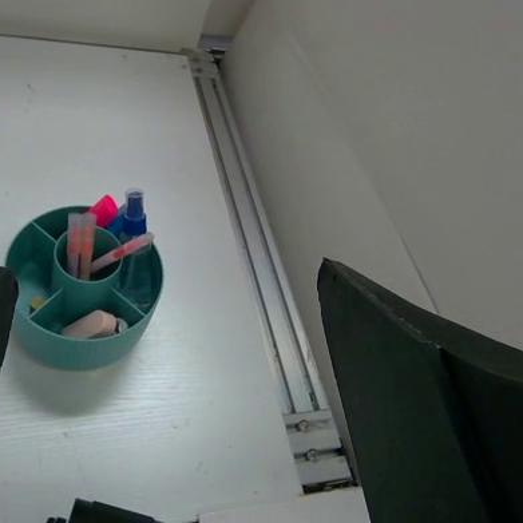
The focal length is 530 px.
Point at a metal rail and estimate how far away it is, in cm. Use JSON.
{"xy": [252, 244], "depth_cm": 70.4}
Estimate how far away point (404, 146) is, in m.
0.54
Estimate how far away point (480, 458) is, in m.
0.07
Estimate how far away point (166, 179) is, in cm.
72.1
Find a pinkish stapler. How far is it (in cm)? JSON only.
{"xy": [90, 324], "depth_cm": 46.9}
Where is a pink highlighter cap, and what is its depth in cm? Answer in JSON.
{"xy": [105, 209], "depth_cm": 51.3}
